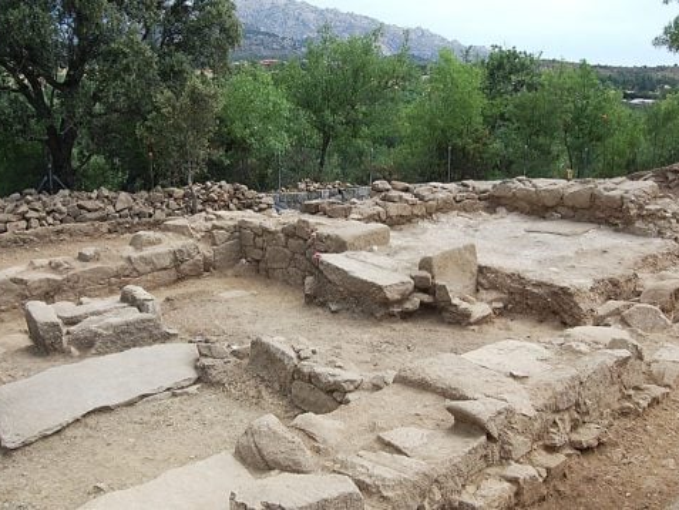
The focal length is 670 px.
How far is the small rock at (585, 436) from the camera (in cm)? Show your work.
Opposite edges: (574, 447), (604, 426)
Physical span ≈ 24.9 cm
Span in the image = √((604 - 574)² + (447 - 426)²) = 37 px
Distance from the camera = focal length × physical span / span in the image = 670 × 24.9 / 37 = 450.9 cm
